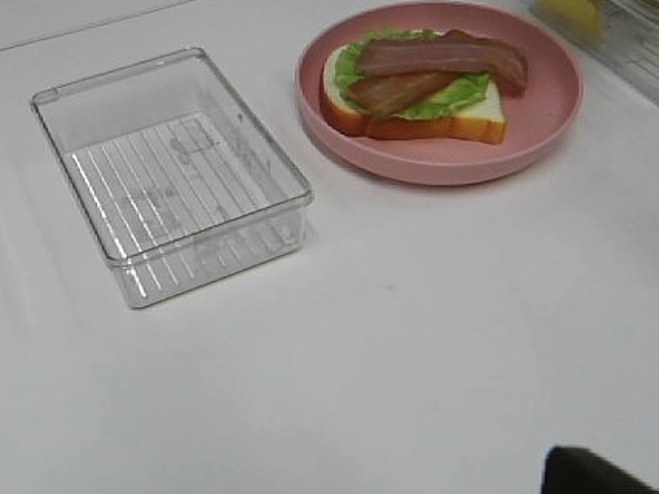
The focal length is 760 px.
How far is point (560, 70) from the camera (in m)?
0.577
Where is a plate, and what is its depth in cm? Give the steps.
Position in the image: (540, 115)
Edges: (298, 93), (582, 93)
Apparent span = 582 − 298 = 284 px
True span ≈ 20.5 cm
Depth = focal length × true span / apparent span = 760 × 20.5 / 284 = 54.9 cm
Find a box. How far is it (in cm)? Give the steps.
Position in the image: (192, 198)
Edges: (83, 210), (261, 127)
Apparent span = √((261 − 83)² + (210 − 127)²) = 196 px
True span ≈ 13.5 cm
Depth = focal length × true span / apparent span = 760 × 13.5 / 196 = 52.3 cm
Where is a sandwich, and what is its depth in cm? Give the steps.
Position in the image: (408, 84)
Edges: (322, 81), (524, 88)
Apparent span = √((524 − 322)² + (88 − 81)²) = 202 px
True span ≈ 15.4 cm
Depth = focal length × true span / apparent span = 760 × 15.4 / 202 = 57.9 cm
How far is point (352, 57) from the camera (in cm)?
59.4
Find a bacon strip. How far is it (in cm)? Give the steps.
Position in the image: (456, 53)
Edges: (364, 47), (527, 64)
Apparent span = √((527 − 364)² + (64 − 47)²) = 164 px
True span ≈ 12.5 cm
Depth = focal length × true span / apparent span = 760 × 12.5 / 164 = 57.9 cm
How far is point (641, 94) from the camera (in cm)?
59.5
